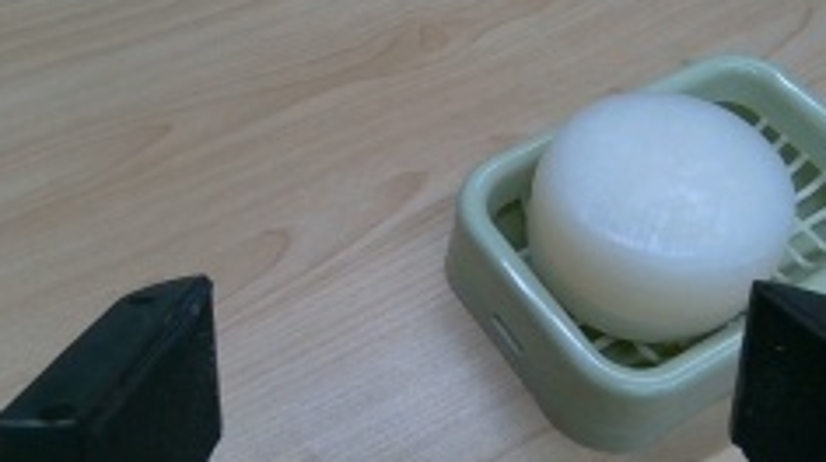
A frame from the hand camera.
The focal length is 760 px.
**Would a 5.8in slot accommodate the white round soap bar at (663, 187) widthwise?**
yes

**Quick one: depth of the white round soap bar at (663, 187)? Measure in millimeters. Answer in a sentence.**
The estimated depth of the white round soap bar at (663, 187) from the camera is 186mm.

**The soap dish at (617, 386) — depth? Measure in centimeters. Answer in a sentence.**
The range from the camera to the soap dish at (617, 386) is 18.2cm.

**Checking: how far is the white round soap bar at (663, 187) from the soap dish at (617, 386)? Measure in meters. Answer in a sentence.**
The distance from the white round soap bar at (663, 187) to the soap dish at (617, 386) is 0.050m.

